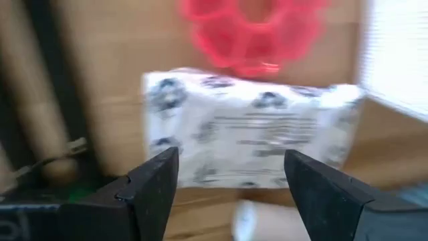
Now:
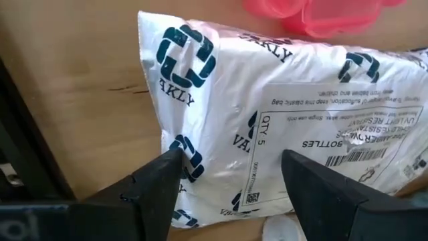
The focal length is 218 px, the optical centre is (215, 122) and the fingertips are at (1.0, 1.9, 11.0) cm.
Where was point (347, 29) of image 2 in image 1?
[267, 72]
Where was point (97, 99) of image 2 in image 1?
[125, 109]
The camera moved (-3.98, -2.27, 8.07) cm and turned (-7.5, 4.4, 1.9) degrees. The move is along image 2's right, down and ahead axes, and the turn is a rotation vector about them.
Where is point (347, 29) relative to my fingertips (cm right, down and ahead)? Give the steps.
In image 1: (267, 72)
Lens distortion: small
With the camera's turn undone = (267, 72) rotated by (7.5, -4.4, -1.9) degrees = (249, 40)
Parallax in x = 249 - 347 = -98 px
Pixels from centre = 249 - 215 = 34 px
Depth = (focal length × move right - pixels from centre × move ahead) / parallax = (218 × (-3.98) - 34 × 8.07) / (-98) = (-867.64 - 274.38) / (-98) = -1142.02 / (-98) = 11.7 cm
Right of the camera = (x - centre x) × depth / focal length = (347 - 215) × 11.7 / 218 = 7.1 cm
Down from the camera = (y - centre y) × depth / focal length = (29 - 122) × 11.7 / 218 = -5.0 cm
From the fingertips = (right, down, depth) - fingertips = (7.1, -5.0, 11.7) - (1.0, 1.9, 11.0) = (6.1, -6.9, 0.7) cm
Between the fingers? no
